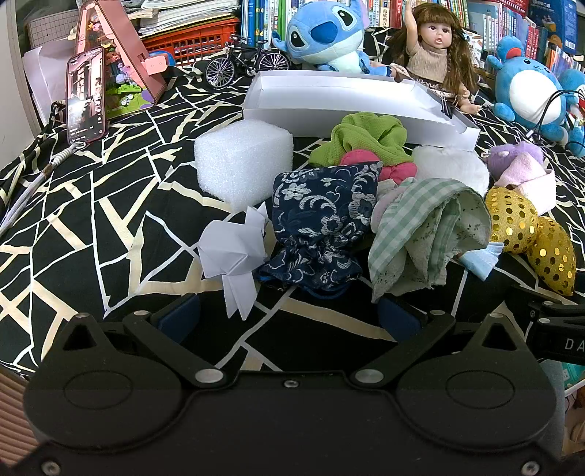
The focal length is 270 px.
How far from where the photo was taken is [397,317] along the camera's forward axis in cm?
11.0

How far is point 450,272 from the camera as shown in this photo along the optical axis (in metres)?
0.17

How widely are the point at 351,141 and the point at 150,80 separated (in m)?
0.43

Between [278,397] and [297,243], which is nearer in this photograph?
[278,397]

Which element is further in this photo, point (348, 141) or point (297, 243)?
point (348, 141)

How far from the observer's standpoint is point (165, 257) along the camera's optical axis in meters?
0.17

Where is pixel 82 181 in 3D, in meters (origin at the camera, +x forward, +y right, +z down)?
(0.246, -0.242, -0.058)

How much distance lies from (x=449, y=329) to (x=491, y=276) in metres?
0.13

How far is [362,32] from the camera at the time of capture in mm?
392

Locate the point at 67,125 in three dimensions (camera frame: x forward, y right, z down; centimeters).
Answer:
(31.5, -37.1, -17.7)

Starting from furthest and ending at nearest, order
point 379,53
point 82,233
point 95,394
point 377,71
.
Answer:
1. point 379,53
2. point 377,71
3. point 82,233
4. point 95,394

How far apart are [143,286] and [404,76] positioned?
0.60m

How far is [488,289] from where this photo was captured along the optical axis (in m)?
0.16

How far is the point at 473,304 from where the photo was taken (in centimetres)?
15.0

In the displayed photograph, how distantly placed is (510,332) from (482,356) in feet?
0.07

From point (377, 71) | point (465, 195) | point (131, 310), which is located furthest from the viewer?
point (377, 71)

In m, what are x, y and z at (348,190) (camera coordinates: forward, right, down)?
(0.160, 0.035, -0.025)

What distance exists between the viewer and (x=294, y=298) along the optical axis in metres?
0.16

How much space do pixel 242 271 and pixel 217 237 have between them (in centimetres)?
2.5

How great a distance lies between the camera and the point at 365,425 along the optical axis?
0.04 metres

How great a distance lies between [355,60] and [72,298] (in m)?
0.54

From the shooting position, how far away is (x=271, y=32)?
46.0 cm

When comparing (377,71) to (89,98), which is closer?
(89,98)
